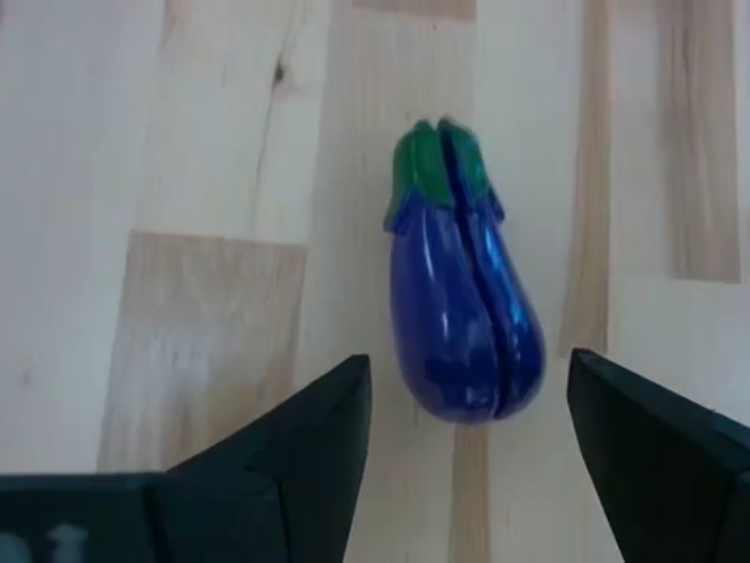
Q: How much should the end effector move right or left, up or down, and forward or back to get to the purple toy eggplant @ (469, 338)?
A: right 0.0 inches, then up 0.3 inches, then forward 0.0 inches
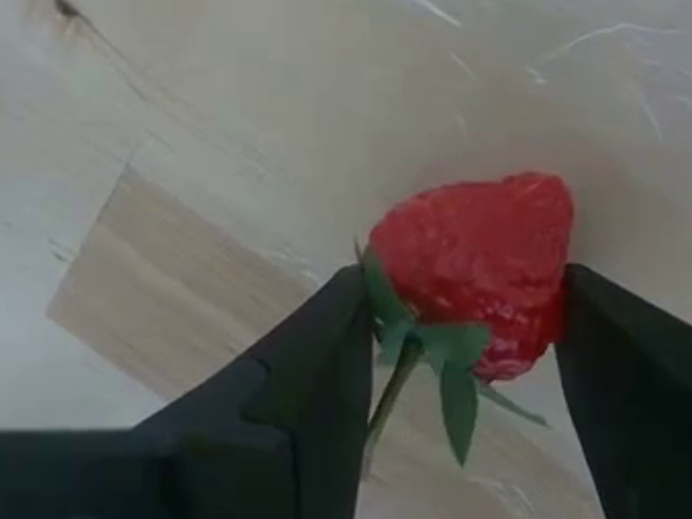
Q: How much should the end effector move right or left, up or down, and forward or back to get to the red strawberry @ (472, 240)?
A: right 0.0 inches, then up 0.5 inches, then back 0.3 inches
